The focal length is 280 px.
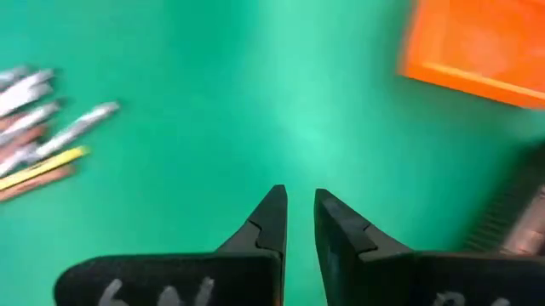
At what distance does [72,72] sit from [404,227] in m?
0.325

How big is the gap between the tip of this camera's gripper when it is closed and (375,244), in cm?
4.7

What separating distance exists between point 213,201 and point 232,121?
7.2cm

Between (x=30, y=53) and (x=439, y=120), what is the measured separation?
36.6cm

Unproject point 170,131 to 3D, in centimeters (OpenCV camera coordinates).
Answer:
(-9.0, -2.0, 24.4)

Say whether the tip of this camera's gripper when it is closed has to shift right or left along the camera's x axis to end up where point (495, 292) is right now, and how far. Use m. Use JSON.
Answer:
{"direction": "right", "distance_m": 0.021}

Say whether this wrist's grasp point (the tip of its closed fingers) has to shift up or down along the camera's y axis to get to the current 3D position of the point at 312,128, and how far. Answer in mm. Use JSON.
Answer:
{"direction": "up", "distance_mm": 41}

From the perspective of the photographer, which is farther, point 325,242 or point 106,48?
point 106,48

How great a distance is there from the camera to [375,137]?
0.250m

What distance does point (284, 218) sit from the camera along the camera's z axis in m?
0.078

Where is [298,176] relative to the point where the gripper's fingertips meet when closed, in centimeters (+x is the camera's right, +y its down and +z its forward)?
(1.2, 0.1, 13.9)

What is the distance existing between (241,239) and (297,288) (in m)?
0.210

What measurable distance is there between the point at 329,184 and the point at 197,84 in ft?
0.478

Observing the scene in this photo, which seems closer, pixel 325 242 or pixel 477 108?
pixel 325 242

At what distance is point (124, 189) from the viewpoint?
24.3cm

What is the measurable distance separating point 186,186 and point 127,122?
7.6cm

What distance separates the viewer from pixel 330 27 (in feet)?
0.811

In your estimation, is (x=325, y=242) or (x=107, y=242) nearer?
(x=325, y=242)

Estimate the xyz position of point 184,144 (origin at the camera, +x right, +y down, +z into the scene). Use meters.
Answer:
(-0.078, -0.008, 0.244)

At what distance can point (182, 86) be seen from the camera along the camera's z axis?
0.244 m

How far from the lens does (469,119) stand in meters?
0.252

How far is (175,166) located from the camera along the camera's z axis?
0.245 meters

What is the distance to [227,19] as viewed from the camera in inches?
9.61

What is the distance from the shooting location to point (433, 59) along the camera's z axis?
246 millimetres

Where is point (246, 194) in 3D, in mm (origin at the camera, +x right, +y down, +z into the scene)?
(-23, 35, 247)
